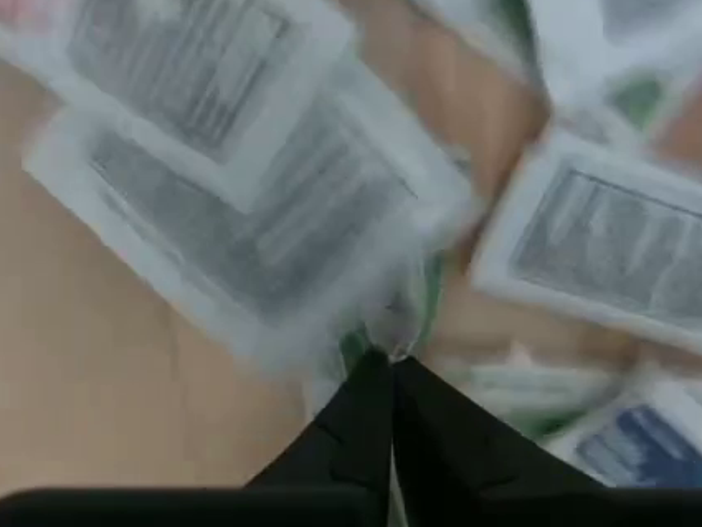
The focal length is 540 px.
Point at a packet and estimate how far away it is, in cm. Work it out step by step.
Position in the image: (663, 256)
Edges: (622, 328), (672, 165)
Size in the image = √((672 - 622)² + (328 - 165)²) = 170 px
Real size ≈ 3.2 cm
Distance from the camera = focal length × real size / size in the image = 540 × 3.2 / 170 = 10.2 cm
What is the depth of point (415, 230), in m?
0.095
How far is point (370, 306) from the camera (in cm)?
10.2
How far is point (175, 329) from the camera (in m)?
0.104
